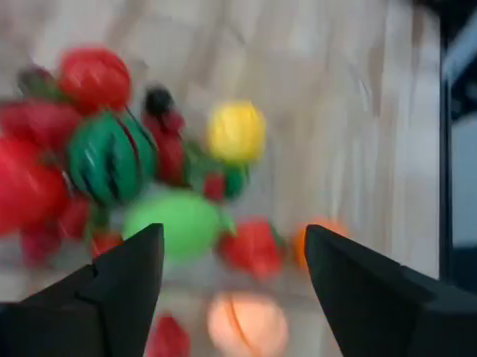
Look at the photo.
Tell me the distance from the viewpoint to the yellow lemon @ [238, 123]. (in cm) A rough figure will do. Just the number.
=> 26
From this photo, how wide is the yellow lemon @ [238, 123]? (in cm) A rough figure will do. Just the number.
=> 5
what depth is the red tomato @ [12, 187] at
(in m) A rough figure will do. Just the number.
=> 0.18
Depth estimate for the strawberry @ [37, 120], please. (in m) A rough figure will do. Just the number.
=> 0.20
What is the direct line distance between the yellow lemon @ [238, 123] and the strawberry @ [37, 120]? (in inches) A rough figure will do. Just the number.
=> 6
